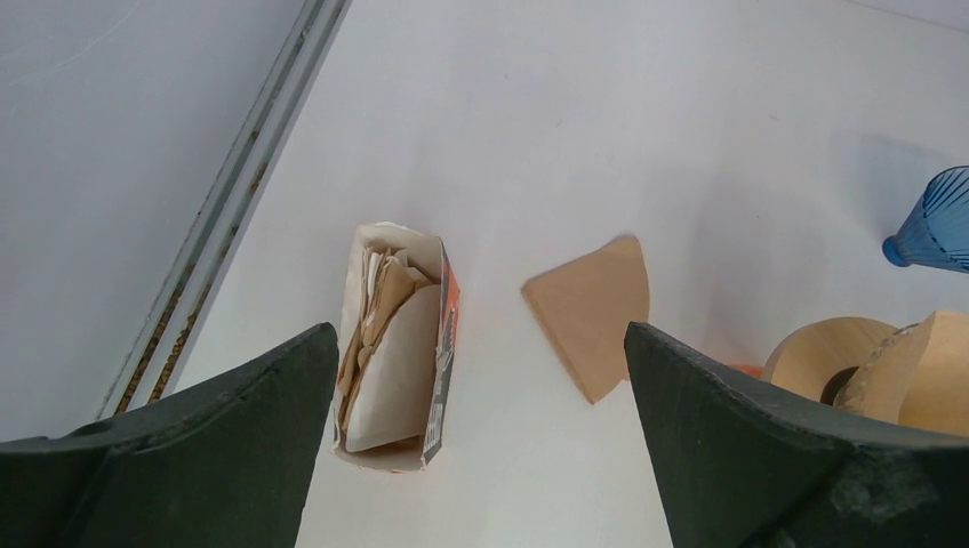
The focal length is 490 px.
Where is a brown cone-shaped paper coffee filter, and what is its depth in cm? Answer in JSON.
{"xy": [586, 297], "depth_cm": 42.9}
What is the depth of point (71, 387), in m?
0.389
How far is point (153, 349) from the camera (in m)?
0.437
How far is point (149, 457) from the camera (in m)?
0.066
